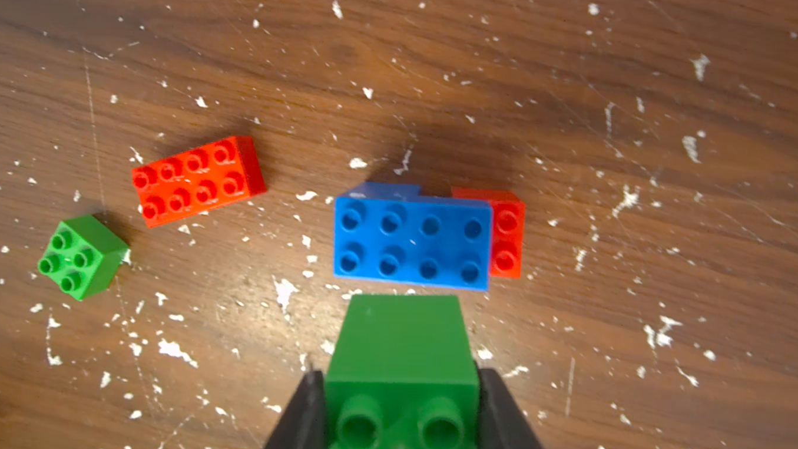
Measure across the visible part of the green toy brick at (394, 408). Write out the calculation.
Physical size ~ 3.0 cm
Opposite edges: (327, 408), (477, 408)
Apparent size = 477 - 327 = 150 px
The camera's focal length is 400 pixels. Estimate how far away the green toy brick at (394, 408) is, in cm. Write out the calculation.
Depth = focal length * physical size / apparent size = 400 * 3.0 / 150 = 8.0 cm
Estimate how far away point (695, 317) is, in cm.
19.8
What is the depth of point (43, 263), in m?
0.225
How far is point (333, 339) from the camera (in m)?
0.227
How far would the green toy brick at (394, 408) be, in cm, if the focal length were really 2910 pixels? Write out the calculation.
Depth = focal length * physical size / apparent size = 2910 * 3.0 / 150 = 58.2 cm
